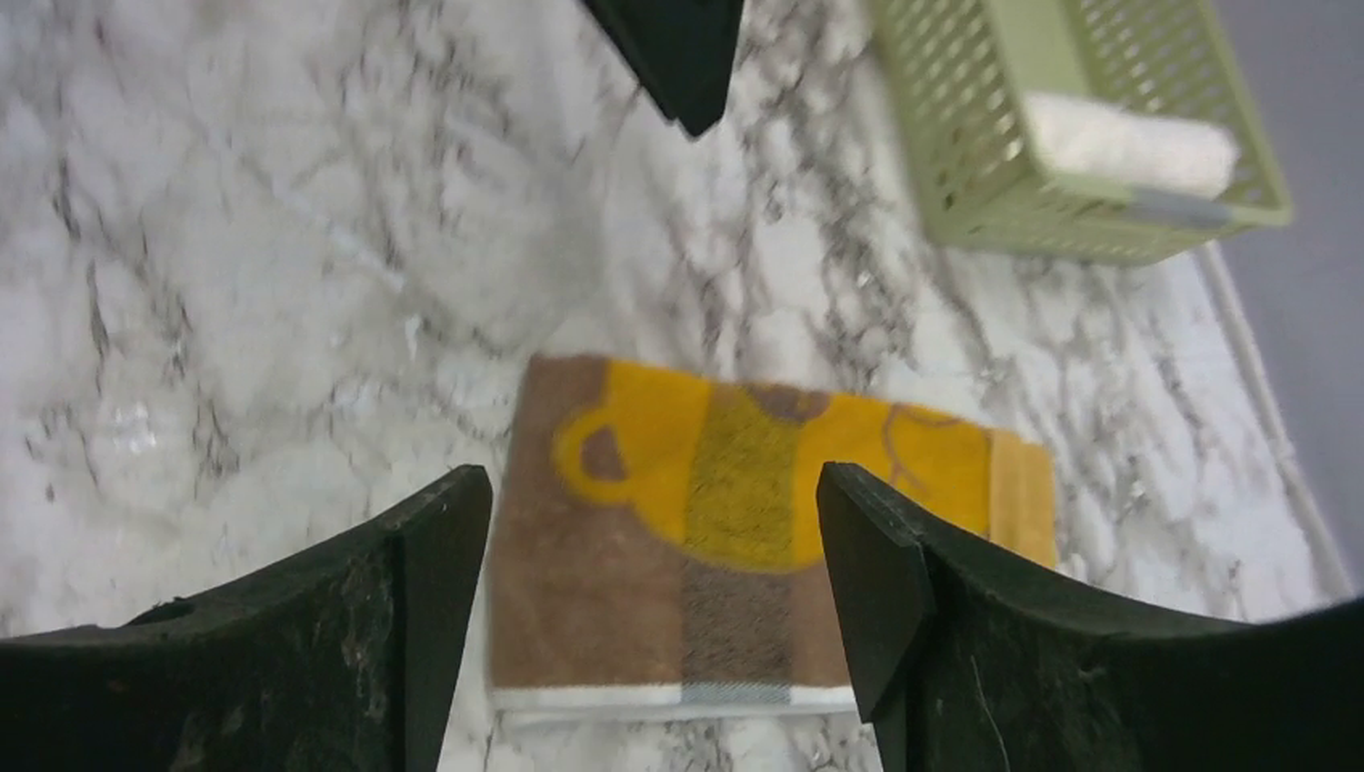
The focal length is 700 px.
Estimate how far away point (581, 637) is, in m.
0.24
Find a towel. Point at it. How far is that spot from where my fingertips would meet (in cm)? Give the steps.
Where the fingertips would meet: at (655, 477), depth ~ 14.9 cm
Towel: at (660, 602), depth ~ 25.7 cm
Forward = object depth - fingertip depth = 25.7 - 14.9 = 10.8 cm
Right of the fingertips ~ -0.3 cm
Down from the fingertips ~ 6.0 cm
Straight-line distance = sqrt(forward**2 + right**2 + down**2) = sqrt(10.8**2 + (-0.3)**2 + 6.0**2) = 12.4 cm
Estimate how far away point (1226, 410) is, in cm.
45.4
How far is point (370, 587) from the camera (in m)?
0.09
